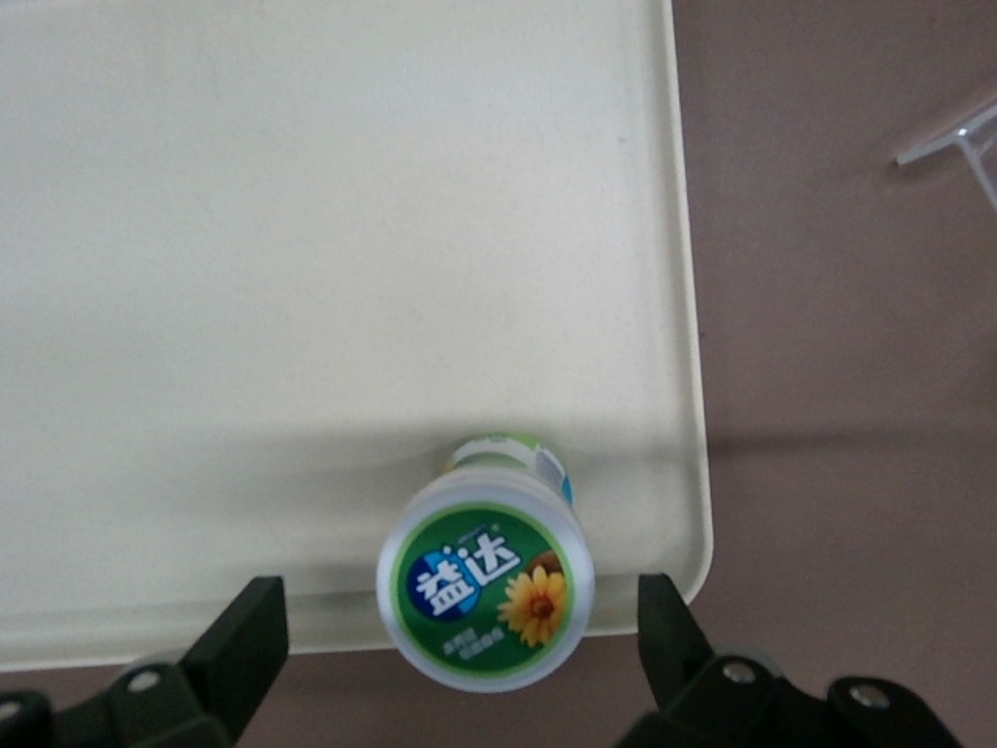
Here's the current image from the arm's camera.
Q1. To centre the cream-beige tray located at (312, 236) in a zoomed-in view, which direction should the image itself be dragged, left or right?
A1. right

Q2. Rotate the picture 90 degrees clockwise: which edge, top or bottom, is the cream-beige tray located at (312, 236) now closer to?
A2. top

